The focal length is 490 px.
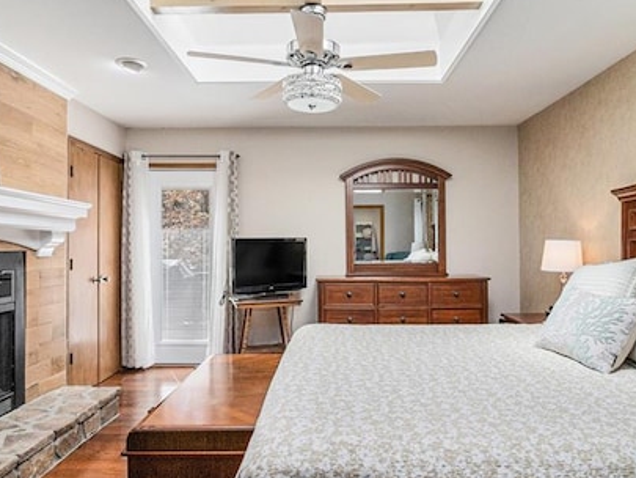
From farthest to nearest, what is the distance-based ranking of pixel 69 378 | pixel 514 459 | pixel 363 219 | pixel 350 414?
pixel 363 219 > pixel 69 378 > pixel 350 414 > pixel 514 459

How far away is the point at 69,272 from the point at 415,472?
3633mm

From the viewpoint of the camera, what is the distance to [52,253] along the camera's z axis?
356 centimetres

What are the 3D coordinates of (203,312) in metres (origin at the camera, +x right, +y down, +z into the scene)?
(-1.20, 0.77, 5.11)

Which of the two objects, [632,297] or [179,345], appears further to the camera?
[179,345]

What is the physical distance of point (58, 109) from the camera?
3671 mm

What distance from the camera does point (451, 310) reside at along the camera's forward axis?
14.9 feet

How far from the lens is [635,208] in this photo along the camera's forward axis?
118 inches

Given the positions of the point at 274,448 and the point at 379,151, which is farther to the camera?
the point at 379,151

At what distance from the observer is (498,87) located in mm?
3775

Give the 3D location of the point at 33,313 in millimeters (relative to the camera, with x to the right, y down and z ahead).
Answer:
(-1961, 517, 3357)

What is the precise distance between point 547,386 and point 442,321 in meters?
2.93

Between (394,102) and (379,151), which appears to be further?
(379,151)

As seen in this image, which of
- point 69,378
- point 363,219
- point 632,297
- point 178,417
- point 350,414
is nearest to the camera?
point 350,414

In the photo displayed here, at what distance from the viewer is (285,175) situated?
5.05 meters

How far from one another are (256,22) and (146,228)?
7.57 feet

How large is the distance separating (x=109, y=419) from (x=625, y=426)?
3169 mm

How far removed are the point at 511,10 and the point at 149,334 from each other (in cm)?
417

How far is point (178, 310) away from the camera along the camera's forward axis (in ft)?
16.8

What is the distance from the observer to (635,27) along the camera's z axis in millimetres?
2753

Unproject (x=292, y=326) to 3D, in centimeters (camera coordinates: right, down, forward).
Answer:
(-26, 90, 503)

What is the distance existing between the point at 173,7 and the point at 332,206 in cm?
275

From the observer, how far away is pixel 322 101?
2384mm
